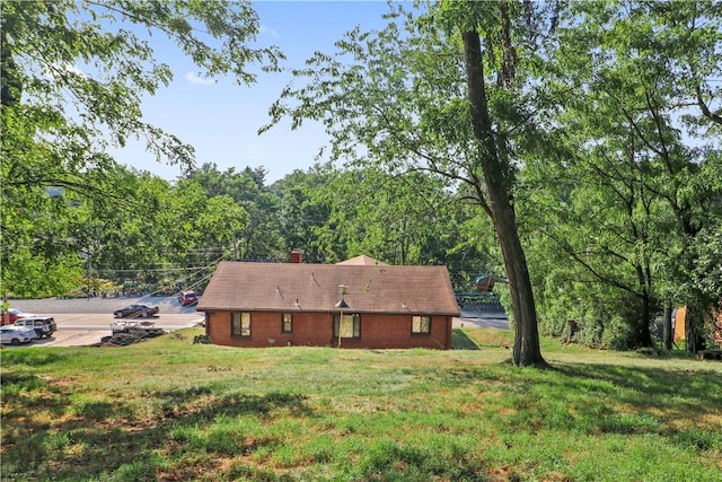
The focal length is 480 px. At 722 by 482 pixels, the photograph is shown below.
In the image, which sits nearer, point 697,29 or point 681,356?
point 697,29

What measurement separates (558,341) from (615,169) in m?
15.4

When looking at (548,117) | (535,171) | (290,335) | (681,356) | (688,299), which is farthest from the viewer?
(290,335)

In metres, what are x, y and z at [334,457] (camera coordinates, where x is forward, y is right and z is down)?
(5.27, -0.29, 2.35)

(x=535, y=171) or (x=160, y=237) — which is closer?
(x=160, y=237)

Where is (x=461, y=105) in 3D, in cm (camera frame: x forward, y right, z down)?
(924, 192, -258)

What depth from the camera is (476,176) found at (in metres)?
11.1

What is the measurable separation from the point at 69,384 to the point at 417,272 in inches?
855

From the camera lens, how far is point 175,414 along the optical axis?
703cm

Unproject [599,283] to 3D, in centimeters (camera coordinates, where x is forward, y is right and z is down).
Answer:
(2030, 999, 179)

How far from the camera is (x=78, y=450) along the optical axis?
5586 mm

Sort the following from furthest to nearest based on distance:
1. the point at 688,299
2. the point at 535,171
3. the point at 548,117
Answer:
the point at 688,299 > the point at 535,171 > the point at 548,117

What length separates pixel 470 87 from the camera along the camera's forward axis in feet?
33.1

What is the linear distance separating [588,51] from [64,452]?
13.4 m

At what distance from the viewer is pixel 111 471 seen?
194 inches

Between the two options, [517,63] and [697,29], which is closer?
[517,63]

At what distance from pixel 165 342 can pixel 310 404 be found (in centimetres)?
2094

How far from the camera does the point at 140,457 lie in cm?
529

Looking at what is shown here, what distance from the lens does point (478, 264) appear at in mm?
57875

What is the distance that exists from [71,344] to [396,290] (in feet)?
67.6

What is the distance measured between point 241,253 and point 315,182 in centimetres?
3360

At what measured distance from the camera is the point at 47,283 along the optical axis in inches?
395

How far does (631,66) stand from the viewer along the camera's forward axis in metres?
13.2
